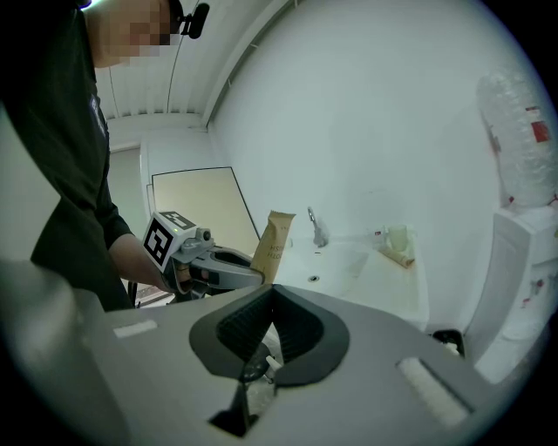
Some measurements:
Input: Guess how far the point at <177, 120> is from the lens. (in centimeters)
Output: Around 143.6 centimeters.
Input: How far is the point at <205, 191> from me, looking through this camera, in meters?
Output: Around 1.286 meters.
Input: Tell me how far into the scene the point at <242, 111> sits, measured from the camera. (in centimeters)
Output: Around 112.2 centimeters.
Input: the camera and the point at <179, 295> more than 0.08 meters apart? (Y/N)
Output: Y.
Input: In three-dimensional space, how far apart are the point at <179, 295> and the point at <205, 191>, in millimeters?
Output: Around 1345 millimeters.
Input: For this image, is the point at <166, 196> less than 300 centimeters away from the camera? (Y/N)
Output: Y.
